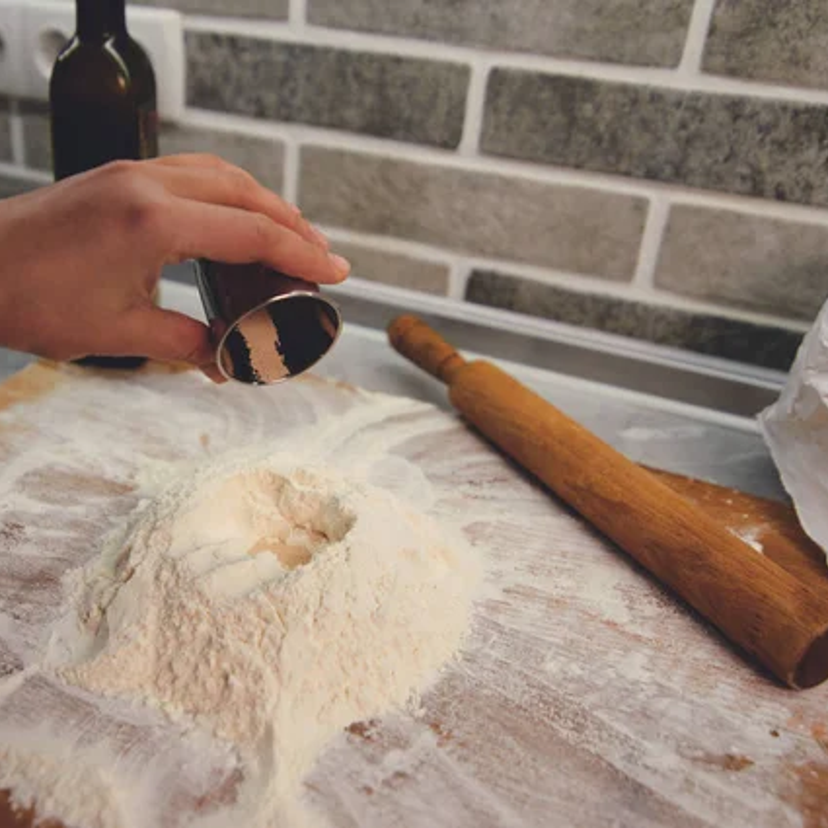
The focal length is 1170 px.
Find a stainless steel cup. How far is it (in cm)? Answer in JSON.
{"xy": [265, 322], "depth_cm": 55.4}
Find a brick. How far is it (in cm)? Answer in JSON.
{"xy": [704, 139], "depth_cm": 68.0}
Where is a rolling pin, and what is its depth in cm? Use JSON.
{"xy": [645, 519], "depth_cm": 55.7}
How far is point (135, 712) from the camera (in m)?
0.470
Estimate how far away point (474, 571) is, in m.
0.550
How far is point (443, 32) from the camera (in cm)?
71.6
